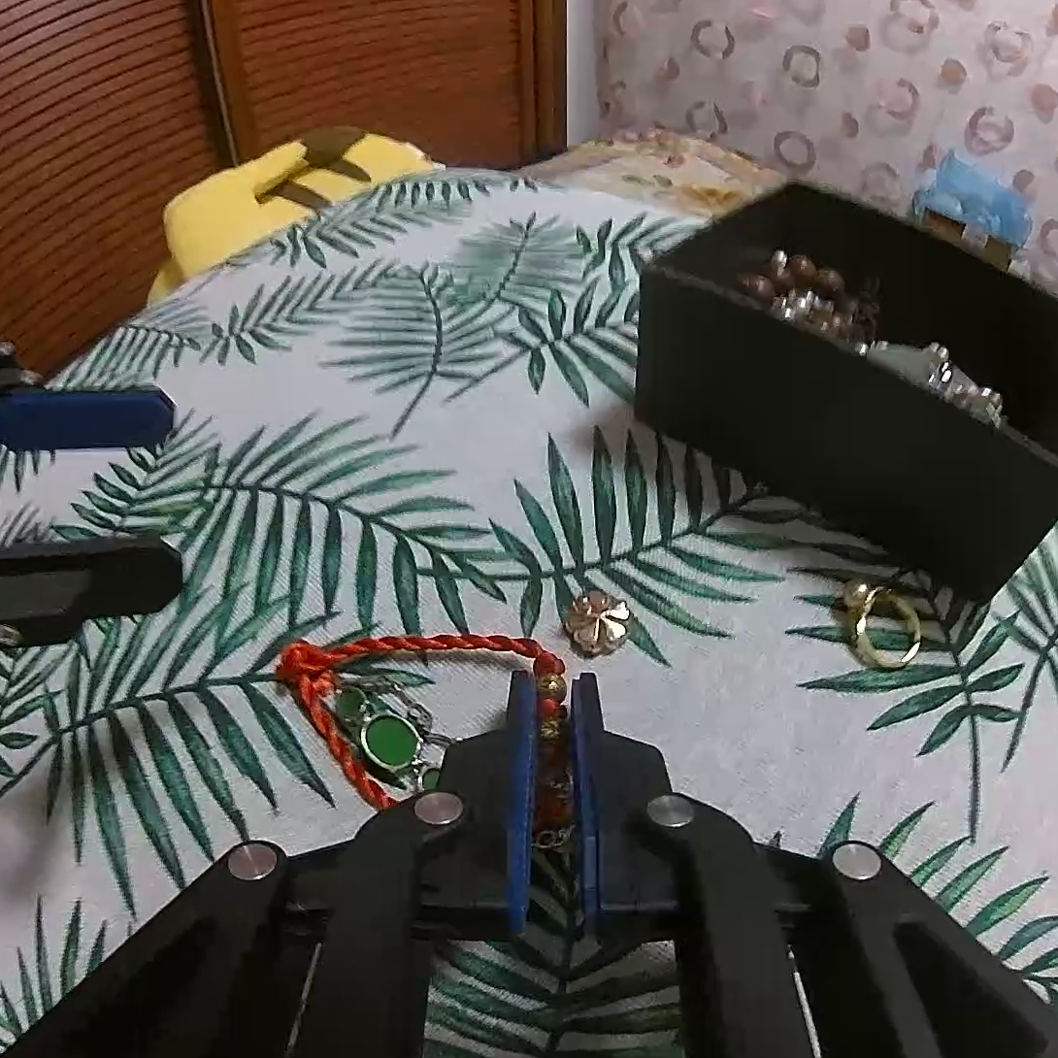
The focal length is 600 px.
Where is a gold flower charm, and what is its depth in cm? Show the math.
Pixel: (598, 621)
Endpoints: (581, 655), (610, 596)
Size in the image = sqrt((610 - 581)^2 + (655 - 596)^2) = 66 px
Actual size: about 1.6 cm
Distance = focal length * actual size / size in the image = 600 * 1.6 / 66 = 14.5 cm
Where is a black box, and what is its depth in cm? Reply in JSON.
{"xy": [858, 435], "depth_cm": 13.7}
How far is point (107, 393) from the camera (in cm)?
12.6
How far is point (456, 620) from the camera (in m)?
0.149
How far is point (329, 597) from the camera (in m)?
0.154
